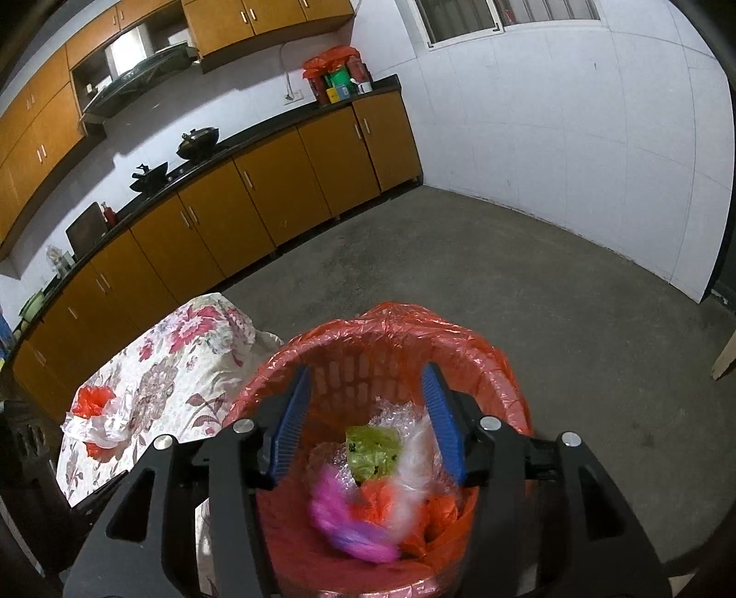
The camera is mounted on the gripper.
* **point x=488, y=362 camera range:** 0.7 feet.
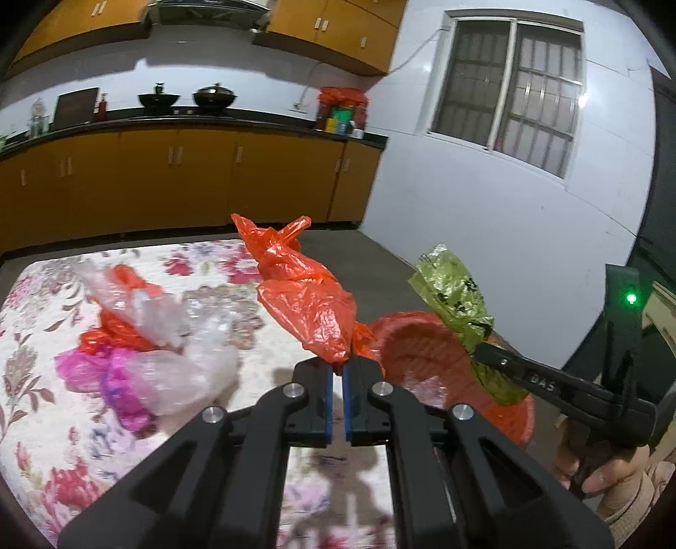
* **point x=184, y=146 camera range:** 3.8 feet.
